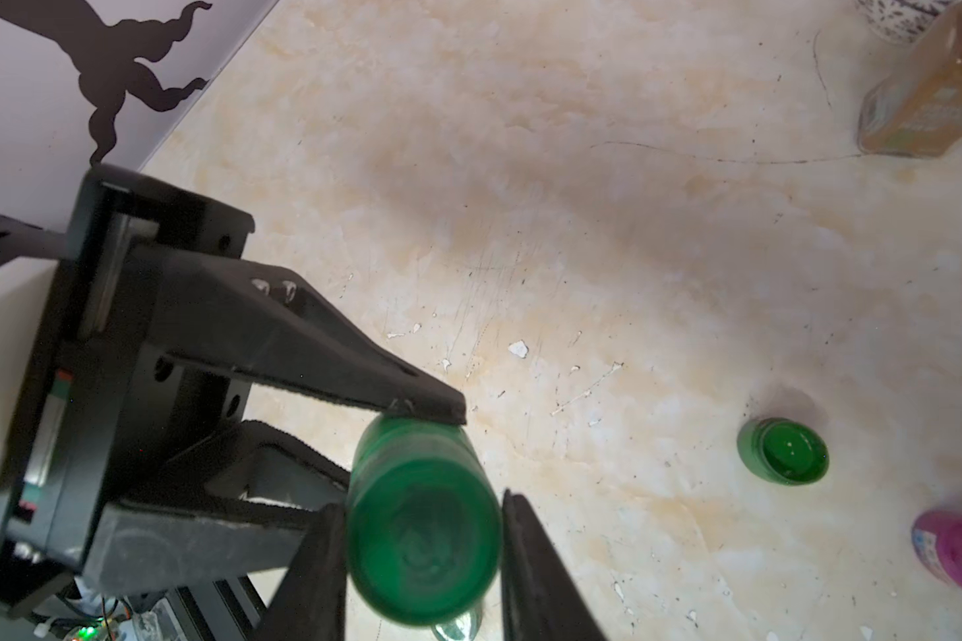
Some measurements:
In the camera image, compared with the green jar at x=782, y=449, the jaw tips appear lower.
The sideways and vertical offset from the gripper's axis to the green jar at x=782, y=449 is 19.9 centimetres right and 10.2 centimetres down.
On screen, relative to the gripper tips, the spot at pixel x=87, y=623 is lower.
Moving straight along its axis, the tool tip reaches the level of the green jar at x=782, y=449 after 11.6 centimetres.
